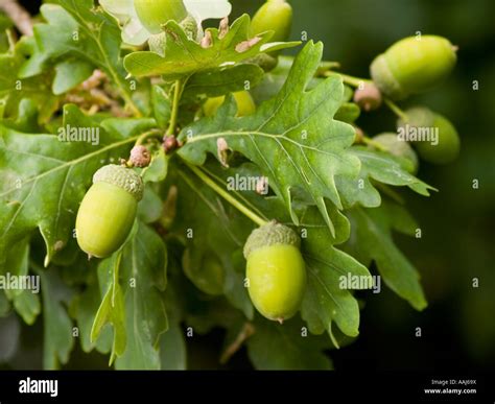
At its longest, the green acorn at (275, 271) measures roughly 31mm.
The real-world distance between the stem at (227, 195) and the green acorn at (275, 271) is approximately 40mm.
The breadth of the green acorn at (275, 271) is about 18mm.
To grasp the green leaf at (287, 137), the gripper must open about 53mm.
In camera coordinates, the stem at (227, 195) has a depth of 445mm.
